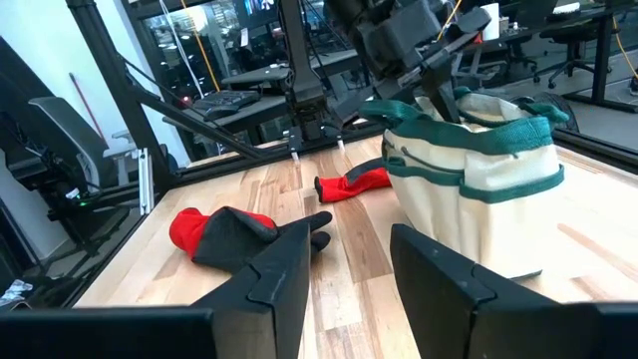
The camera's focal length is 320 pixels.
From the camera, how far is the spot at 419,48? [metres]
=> 0.308 metres
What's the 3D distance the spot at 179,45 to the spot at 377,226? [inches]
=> 116.4 inches
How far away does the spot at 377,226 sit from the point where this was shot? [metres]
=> 0.414 metres
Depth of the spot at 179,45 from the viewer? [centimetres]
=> 276.5 centimetres
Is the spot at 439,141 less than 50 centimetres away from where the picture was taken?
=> yes
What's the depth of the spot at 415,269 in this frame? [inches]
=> 3.3 inches
